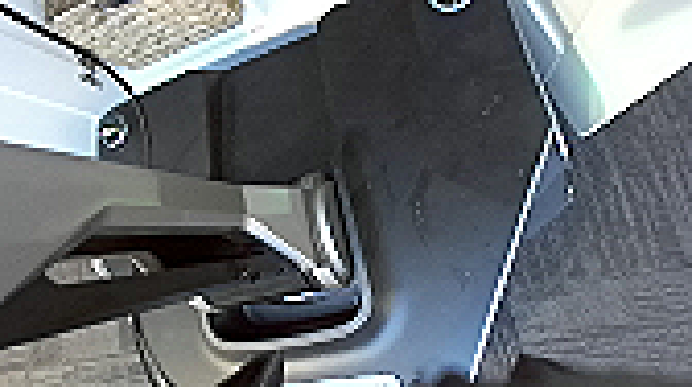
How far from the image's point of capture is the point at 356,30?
468 mm

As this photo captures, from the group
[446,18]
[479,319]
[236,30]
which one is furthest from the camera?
[236,30]

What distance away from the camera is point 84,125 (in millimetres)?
712

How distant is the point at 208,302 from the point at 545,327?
21.11 inches

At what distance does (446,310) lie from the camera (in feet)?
1.194

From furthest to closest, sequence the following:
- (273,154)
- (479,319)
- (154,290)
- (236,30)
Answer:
(236,30) > (273,154) > (479,319) > (154,290)

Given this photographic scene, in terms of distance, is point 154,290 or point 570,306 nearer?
point 154,290

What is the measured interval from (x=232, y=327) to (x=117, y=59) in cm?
64.4

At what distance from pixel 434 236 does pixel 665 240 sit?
1.439 feet

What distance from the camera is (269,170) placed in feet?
1.628

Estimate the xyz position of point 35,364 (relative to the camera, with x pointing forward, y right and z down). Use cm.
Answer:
(98.7, -83.5, 46.6)

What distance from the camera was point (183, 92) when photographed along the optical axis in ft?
1.815

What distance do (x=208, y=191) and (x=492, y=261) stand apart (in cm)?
27.9

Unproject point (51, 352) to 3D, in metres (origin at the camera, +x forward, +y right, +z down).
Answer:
(0.971, -0.777, 0.424)

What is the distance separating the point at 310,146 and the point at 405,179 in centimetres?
14.5

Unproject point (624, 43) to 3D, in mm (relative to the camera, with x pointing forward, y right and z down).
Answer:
(356, 288, -154)

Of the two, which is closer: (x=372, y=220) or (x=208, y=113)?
(x=372, y=220)

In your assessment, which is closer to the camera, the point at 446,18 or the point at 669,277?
the point at 446,18

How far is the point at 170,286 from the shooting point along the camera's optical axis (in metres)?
0.199

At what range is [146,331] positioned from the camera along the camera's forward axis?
48.7 cm

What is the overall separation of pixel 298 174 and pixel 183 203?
0.897 feet

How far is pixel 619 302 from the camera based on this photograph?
22.14 inches

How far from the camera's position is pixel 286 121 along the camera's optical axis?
513 mm
